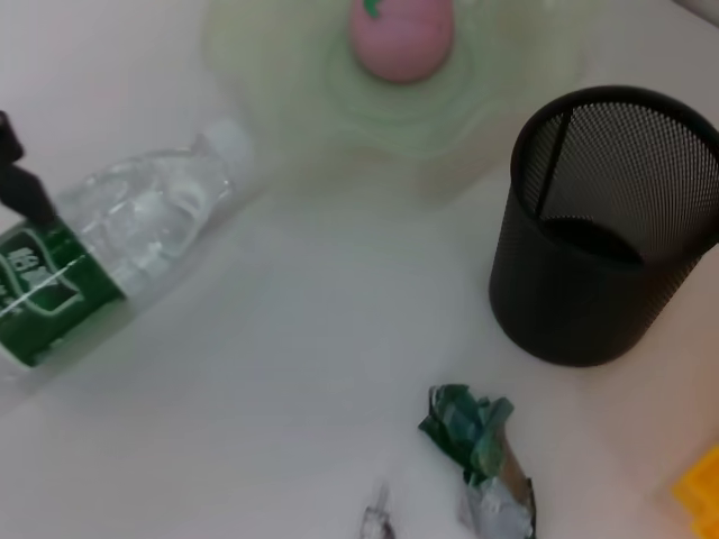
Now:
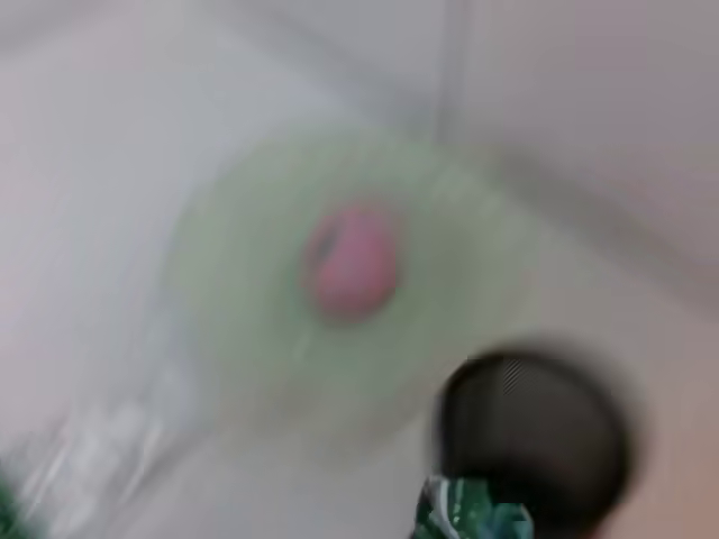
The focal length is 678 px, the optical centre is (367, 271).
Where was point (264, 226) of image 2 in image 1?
[279, 33]
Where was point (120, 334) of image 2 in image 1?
[139, 143]
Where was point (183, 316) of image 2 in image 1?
[201, 126]
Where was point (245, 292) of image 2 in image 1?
[262, 102]
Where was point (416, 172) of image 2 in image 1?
out of view
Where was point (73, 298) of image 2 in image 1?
[87, 107]
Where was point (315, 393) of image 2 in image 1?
[336, 202]
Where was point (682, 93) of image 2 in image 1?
out of view
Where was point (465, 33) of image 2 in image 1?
out of view
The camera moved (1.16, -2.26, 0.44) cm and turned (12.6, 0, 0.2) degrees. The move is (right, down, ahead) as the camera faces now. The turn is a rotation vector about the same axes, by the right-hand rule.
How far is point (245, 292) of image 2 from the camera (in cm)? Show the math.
Same point in image 1: (262, 102)
Lens distortion: small
Without the rotation = (262, 102) rotated by (-12.6, 0, -0.2) degrees = (265, 255)
Disparity in y = 255 - 292 = -37 px
Pixels from centre = 255 - 271 = -16 px
Depth = (focal length * move down - pixels from centre * move ahead) / disparity = (678 * (-2.26) - (-16) * 0.44) / (-37) = (-1532.28 - (-7.04)) / (-37) = -1525.24 / (-37) = 41.2 cm
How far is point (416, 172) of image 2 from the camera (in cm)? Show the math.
Same point in image 1: out of view, so can't triangulate
Estimated depth ~ 46.2 cm
